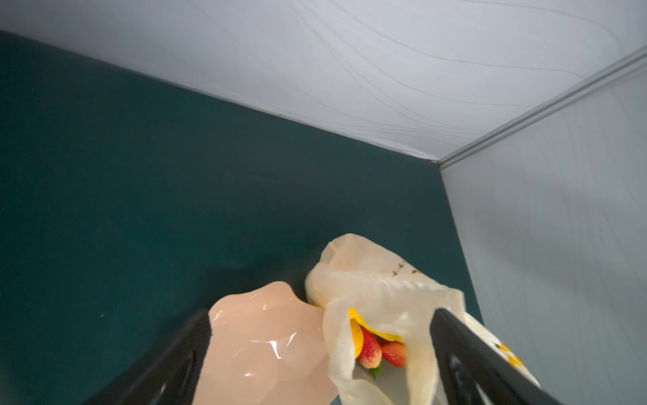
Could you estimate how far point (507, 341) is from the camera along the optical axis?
26.47 inches

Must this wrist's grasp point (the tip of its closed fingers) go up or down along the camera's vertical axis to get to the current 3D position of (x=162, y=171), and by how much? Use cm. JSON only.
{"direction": "up", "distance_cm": 9.6}

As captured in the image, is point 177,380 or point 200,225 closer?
point 177,380

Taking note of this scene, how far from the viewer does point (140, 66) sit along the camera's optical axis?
42.9 cm

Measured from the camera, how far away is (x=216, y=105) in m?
0.493

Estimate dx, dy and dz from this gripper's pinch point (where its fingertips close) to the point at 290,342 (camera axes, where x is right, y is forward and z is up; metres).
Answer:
(-0.053, 0.305, -0.186)

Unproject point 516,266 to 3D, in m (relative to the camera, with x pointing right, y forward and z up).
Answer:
(0.579, 0.666, -0.188)

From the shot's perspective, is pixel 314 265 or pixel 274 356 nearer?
pixel 274 356

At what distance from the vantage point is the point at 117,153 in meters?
0.378

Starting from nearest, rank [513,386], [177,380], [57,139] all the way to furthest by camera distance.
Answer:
[513,386]
[177,380]
[57,139]

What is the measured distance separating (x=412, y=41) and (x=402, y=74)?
0.069 meters

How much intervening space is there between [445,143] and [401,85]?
330mm

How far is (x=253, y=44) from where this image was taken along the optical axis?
1.354 ft

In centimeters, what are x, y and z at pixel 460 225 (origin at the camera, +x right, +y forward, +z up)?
(49.6, 80.1, -8.9)

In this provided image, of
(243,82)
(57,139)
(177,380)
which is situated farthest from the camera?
(243,82)

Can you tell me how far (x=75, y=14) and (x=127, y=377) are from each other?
1.732ft

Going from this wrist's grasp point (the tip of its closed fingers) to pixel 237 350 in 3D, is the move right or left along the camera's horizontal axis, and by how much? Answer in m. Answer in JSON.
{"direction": "left", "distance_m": 0.134}

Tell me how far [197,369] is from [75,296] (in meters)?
0.362

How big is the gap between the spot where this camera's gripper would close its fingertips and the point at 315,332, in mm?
345

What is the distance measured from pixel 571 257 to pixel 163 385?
0.860 metres

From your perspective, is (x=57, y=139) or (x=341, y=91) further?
(x=341, y=91)

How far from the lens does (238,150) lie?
48.4 centimetres

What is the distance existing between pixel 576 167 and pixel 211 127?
35.32 inches

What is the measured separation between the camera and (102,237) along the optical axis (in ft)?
1.099

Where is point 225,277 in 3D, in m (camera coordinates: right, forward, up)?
(-0.167, 0.396, -0.130)

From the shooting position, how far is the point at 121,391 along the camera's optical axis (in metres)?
0.057

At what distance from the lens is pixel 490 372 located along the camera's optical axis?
0.065 metres
